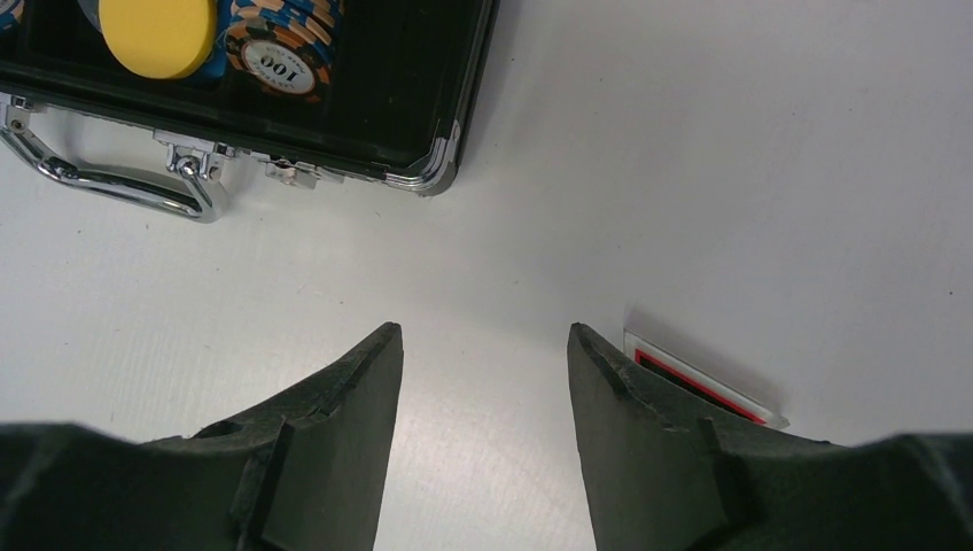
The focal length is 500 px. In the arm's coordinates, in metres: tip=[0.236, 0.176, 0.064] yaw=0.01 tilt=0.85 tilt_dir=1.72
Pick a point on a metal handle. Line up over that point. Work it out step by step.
Metal handle: at (194, 198)
Where the gripper would land: (509, 308)
Error right in the image ≈ -0.129 m
Error up in the image ≈ 0.046 m
Image right, in the arm's axes = (cos(yaw), sin(yaw)) = (cos(0.01), sin(0.01)) = (1.000, 0.010)
Image up, in the arm's axes = (-sin(yaw), cos(yaw)) = (-0.010, 1.000)
Move = error right × image right + error up × image up = -0.129 × (1.000, 0.010) + 0.046 × (-0.010, 1.000) = (-0.129, 0.045) m
New position = tip + move = (0.236, 0.176) + (-0.129, 0.045) = (0.107, 0.221) m
Distance to move = √((-0.129)² + 0.045²) = 0.137 m
Lined up before moving (within 0.02 m)? 0.137 ≥ 0.02, so no
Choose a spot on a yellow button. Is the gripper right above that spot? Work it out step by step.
Yellow button: at (160, 31)
Where the gripper would land: (509, 308)
Error right in the image ≈ -0.138 m
Error up in the image ≈ 0.112 m
Image right, in the arm's axes = (cos(yaw), sin(yaw)) = (cos(0.01), sin(0.01)) = (1.000, 0.010)
Image up, in the arm's axes = (-sin(yaw), cos(yaw)) = (-0.010, 1.000)
Move = error right × image right + error up × image up = -0.138 × (1.000, 0.010) + 0.112 × (-0.010, 1.000) = (-0.139, 0.111) m
New position = tip + move = (0.236, 0.176) + (-0.139, 0.111) = (0.097, 0.287) m
Distance to move = √((-0.139)² + 0.111²) = 0.178 m
Lined up (within 0.02 m)? 0.178 ≥ 0.02, so no
